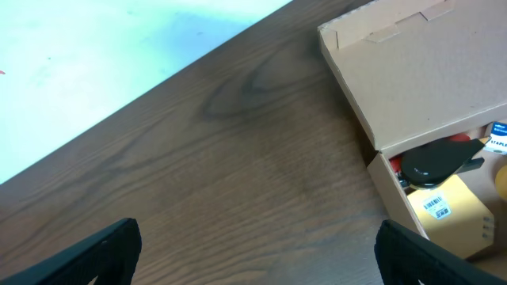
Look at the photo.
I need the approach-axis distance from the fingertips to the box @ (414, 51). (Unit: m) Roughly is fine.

Approximately 0.21 m

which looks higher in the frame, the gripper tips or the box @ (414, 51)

The box @ (414, 51)

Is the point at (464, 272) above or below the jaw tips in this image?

Below

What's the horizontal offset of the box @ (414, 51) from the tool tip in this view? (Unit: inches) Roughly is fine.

Right 7 in

